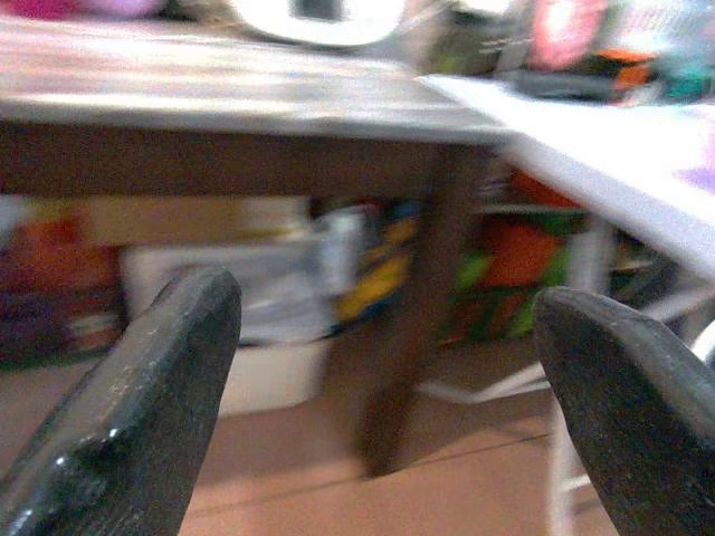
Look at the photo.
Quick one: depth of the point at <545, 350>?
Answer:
9.6 cm
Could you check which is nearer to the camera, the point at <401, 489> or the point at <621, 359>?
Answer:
the point at <621, 359>
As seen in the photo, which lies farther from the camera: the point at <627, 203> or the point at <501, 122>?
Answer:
the point at <501, 122>
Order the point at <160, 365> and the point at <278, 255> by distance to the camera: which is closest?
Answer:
the point at <160, 365>
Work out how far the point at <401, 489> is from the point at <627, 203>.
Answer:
68.3 cm
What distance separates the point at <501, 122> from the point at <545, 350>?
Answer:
44.1 cm
